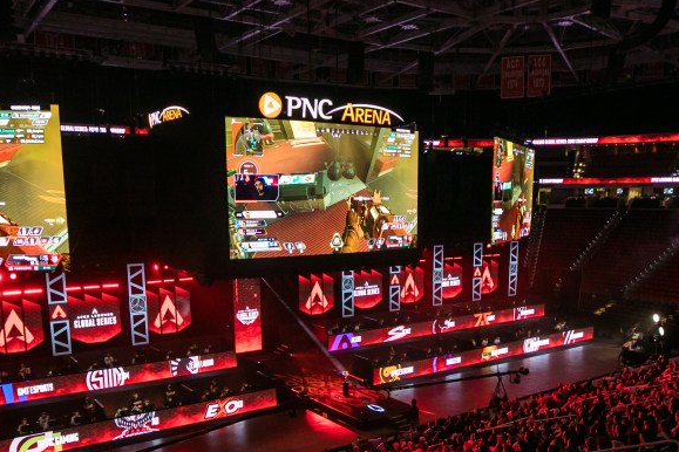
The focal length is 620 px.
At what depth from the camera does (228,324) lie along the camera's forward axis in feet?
77.1

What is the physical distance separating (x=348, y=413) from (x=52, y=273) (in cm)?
1090

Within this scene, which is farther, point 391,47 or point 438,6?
point 391,47

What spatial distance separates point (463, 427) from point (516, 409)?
1.81 meters

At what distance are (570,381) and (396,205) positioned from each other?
11.1 metres

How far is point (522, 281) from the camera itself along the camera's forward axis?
3489 centimetres

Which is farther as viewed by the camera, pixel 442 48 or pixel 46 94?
pixel 442 48

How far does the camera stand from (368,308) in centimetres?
2806

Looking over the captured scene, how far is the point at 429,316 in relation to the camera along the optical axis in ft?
92.3

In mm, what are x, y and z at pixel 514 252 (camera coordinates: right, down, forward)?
(9317, 1541, 32949)

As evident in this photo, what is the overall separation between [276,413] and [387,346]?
6759 mm

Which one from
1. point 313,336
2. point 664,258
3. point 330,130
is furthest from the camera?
point 664,258

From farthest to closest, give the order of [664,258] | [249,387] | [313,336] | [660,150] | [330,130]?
[660,150]
[664,258]
[313,336]
[249,387]
[330,130]

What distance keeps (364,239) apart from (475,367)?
10.8 meters

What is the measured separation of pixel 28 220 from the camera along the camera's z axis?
17.2 metres

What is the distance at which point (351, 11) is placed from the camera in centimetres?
2049

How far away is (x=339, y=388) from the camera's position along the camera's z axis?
71.3 ft

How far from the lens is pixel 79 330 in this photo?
21.3m

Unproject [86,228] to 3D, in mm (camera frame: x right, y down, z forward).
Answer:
(-8453, 214, 21148)

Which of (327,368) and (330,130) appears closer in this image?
(330,130)

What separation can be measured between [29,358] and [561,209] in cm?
3302

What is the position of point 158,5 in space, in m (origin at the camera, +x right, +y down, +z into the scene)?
(-4.85, -5.82, 17.91)

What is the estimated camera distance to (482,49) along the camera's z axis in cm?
2630
